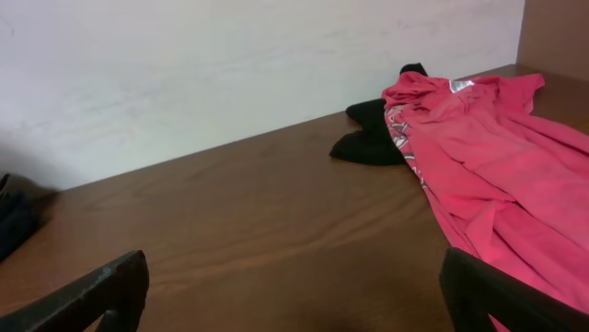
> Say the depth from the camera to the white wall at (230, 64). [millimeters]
550 millimeters
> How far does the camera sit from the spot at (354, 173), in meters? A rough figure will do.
0.43 meters
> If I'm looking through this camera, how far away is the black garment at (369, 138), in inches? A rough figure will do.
18 inches
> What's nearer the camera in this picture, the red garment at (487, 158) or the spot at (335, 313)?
the spot at (335, 313)
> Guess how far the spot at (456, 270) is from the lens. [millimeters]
86 millimeters
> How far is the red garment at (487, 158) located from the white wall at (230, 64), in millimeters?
435 millimeters
